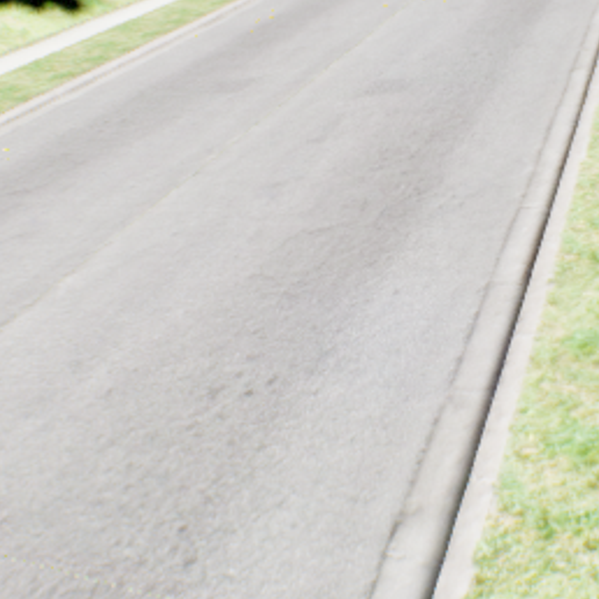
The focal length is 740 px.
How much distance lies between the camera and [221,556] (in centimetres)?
456

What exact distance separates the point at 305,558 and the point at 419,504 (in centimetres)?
70

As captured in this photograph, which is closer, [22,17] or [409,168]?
[409,168]

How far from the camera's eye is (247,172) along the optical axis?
352 inches

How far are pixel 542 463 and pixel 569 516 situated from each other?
0.39 metres

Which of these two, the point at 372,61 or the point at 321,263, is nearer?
the point at 321,263

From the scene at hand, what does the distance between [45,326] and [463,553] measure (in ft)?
14.2

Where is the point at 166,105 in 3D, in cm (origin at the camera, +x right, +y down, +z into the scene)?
(-201, -306, 1165)

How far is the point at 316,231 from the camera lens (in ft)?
24.4

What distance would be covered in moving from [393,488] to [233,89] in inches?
338

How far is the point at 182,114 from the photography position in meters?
11.1

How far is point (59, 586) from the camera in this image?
467cm

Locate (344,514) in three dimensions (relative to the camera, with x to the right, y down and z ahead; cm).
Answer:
(30, 121, 459)

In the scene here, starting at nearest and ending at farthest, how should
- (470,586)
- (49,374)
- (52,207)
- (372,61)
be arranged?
(470,586)
(49,374)
(52,207)
(372,61)

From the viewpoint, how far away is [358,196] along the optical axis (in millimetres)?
7901

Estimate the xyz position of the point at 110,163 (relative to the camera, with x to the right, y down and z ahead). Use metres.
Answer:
(-2.37, -1.82, 9.94)

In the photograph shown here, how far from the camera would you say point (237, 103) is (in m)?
11.2

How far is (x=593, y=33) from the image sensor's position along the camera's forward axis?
11.3m

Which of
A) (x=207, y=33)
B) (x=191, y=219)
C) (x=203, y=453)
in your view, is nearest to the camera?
(x=203, y=453)

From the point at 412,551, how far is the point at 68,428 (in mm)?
2695

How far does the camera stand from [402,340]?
18.9 ft

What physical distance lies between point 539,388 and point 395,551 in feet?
4.63
